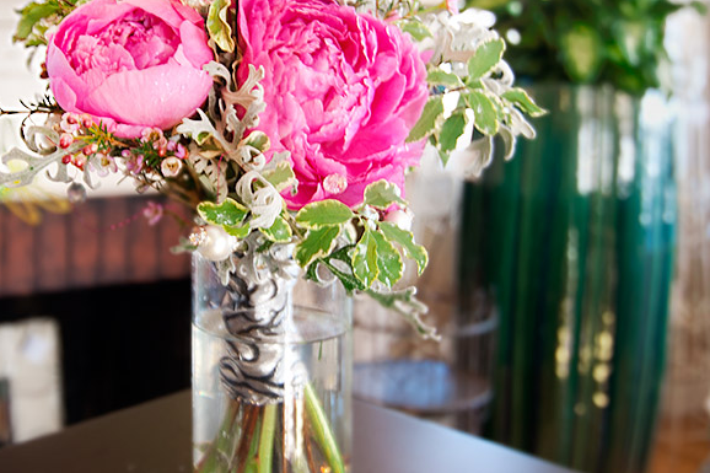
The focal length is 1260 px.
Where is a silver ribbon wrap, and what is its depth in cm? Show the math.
Pixel: (259, 334)
Edges: (252, 254), (264, 403)
Size in pixels = √((264 − 252)² + (403 − 254)²) = 149 px
True size ≈ 9.5 cm
Depth = focal length × true size ÷ size in pixels = 1260 × 9.5 ÷ 149 = 80.3 cm
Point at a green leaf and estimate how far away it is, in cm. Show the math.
Pixel: (365, 259)
Edges: (366, 229), (366, 288)
Size in pixels = 288 − 229 = 59 px
True size ≈ 3.3 cm
Depth = focal length × true size ÷ size in pixels = 1260 × 3.3 ÷ 59 = 70.5 cm
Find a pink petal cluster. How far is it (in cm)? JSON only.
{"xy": [332, 90], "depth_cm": 71.2}
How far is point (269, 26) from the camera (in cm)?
71.8
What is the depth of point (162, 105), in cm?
69.4
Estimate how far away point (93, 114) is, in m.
0.703
